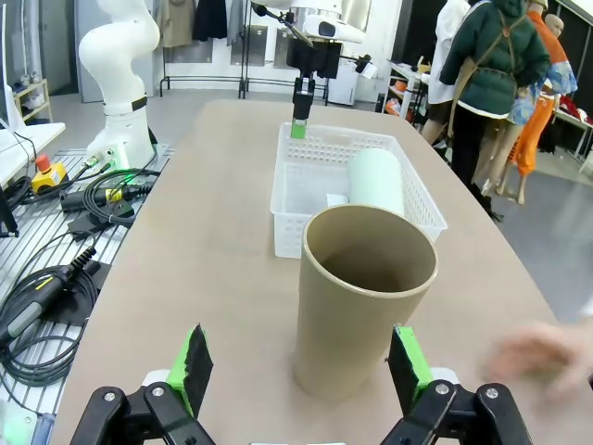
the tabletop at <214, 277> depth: 14.8 in.
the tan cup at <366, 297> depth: 6.7 in.
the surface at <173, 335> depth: 12.1 in.
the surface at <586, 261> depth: 74.9 in.
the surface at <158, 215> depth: 17.9 in.
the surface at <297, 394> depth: 10.8 in.
